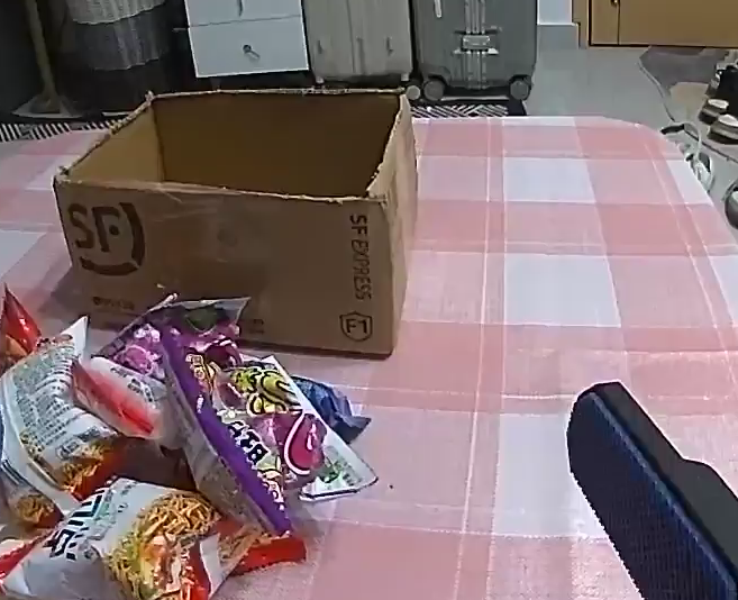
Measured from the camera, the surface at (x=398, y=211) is 0.438m away.
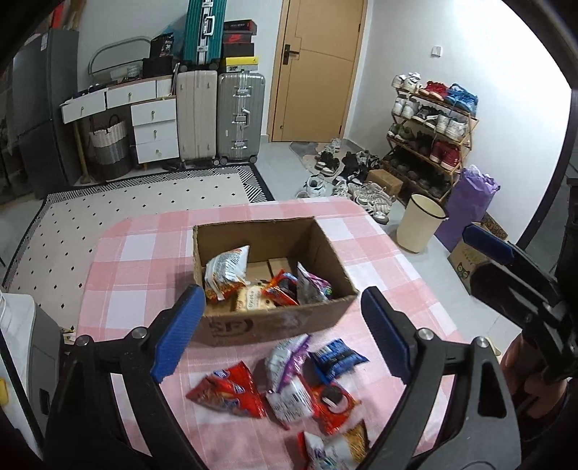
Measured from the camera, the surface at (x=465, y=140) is 1.354m away.
